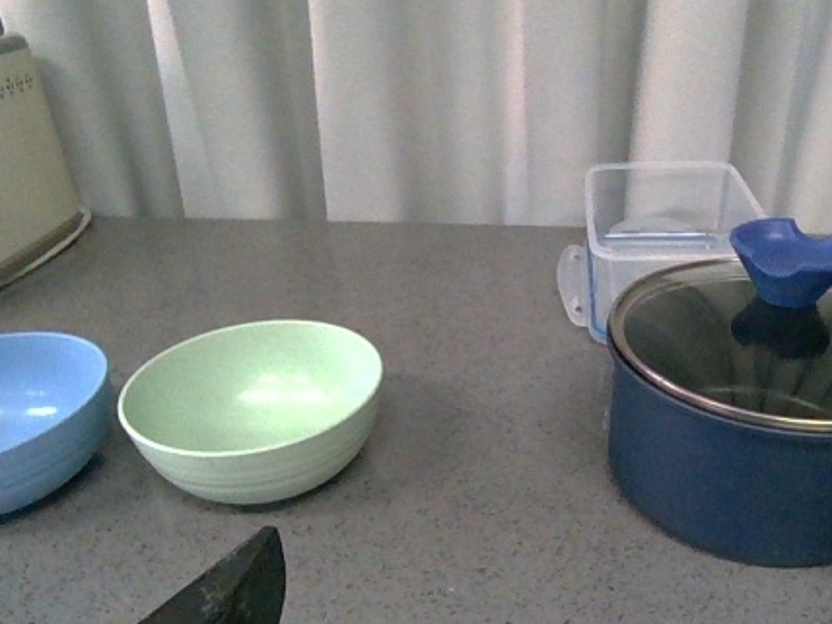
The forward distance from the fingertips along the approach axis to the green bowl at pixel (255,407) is 31 cm.
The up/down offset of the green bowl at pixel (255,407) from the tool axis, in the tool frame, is 18 cm down.
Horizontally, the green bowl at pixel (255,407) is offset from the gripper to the left.
